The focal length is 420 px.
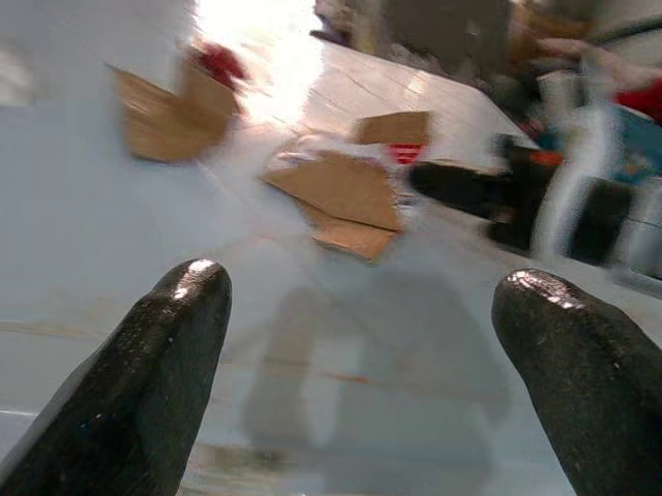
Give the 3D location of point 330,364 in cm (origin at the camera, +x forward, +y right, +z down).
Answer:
(19.2, -0.1, 5.3)

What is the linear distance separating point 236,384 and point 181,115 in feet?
0.765

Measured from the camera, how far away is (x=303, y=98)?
0.478m

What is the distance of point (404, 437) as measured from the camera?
17.5cm

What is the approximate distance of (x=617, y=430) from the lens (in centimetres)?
6.4

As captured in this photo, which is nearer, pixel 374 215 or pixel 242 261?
pixel 242 261

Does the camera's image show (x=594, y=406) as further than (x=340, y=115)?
No

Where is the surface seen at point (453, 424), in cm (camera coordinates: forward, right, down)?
(18.7, 5.4, 7.9)

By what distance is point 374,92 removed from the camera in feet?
1.980

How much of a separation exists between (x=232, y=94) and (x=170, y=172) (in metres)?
0.069

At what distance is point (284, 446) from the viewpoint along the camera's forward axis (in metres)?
0.157

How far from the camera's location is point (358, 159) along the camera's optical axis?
328mm

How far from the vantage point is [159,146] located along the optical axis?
287 millimetres

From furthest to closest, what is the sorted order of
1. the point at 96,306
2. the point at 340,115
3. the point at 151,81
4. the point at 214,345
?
the point at 340,115
the point at 151,81
the point at 96,306
the point at 214,345

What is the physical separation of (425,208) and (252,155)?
5.68 inches

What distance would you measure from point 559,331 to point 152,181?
0.803 feet

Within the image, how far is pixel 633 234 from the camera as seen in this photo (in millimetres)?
211

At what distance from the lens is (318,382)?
0.182m

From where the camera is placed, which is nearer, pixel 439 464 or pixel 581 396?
pixel 581 396

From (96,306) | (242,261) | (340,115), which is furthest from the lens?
(340,115)

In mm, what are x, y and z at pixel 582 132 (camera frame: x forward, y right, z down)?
(230, 137, -63)

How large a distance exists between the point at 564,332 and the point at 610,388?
13 millimetres

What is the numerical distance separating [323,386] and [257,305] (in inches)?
2.05
